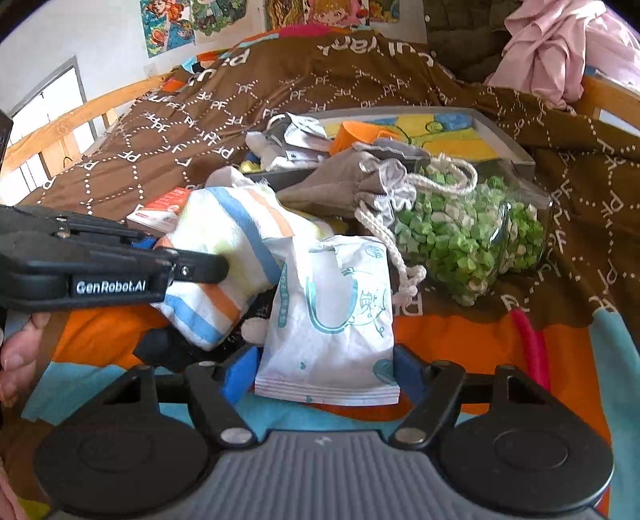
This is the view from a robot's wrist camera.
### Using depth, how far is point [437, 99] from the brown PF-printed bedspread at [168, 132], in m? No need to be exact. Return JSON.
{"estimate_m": 0.53}

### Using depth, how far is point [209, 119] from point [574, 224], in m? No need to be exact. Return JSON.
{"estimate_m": 0.64}

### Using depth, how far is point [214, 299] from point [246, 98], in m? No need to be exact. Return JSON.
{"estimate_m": 0.56}

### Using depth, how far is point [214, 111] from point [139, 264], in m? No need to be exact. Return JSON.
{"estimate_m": 0.57}

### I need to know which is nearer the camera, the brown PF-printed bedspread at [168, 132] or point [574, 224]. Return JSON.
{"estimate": "point [574, 224]"}

